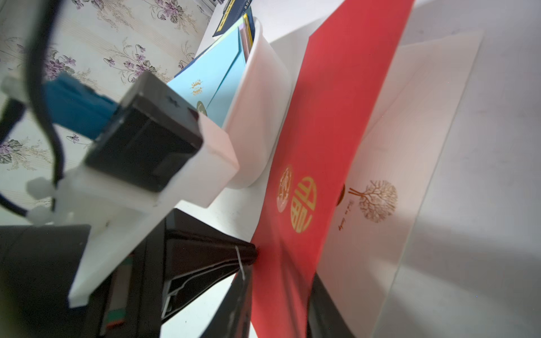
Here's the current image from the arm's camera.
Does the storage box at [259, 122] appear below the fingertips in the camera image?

nope

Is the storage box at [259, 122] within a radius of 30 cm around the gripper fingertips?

yep

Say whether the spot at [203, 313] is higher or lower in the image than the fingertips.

lower

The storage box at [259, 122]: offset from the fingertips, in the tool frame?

1.3 cm to the left, 4.5 cm up and 10.9 cm forward

